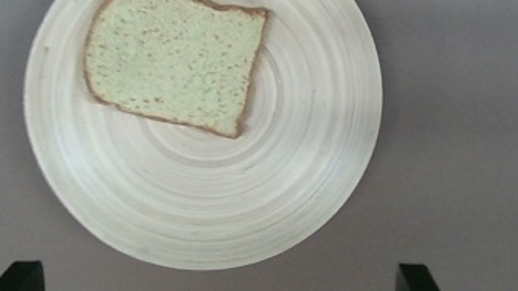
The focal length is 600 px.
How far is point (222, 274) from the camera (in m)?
0.570
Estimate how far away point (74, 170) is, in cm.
50.8
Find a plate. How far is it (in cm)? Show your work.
Location: (177, 196)
Edge pixels: (25, 94), (380, 94)
Apparent size = 380 - 25 = 355 px
Actual size ~ 30.2 cm
Depth = focal length * actual size / apparent size = 600 * 30.2 / 355 = 51.0 cm
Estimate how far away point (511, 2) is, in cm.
56.0
